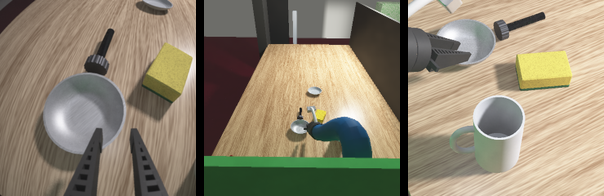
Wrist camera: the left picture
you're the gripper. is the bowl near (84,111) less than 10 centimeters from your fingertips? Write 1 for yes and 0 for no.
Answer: 1
